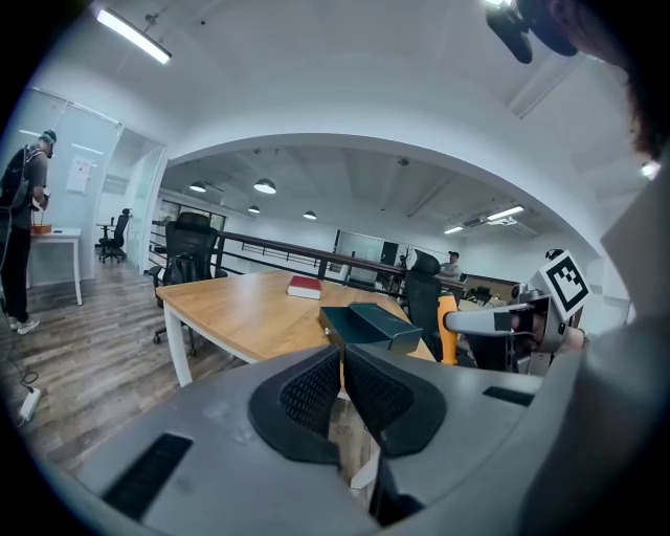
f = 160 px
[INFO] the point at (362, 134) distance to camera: 1.21 metres
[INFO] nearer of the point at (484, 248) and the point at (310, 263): the point at (484, 248)
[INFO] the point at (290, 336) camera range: 0.41 metres
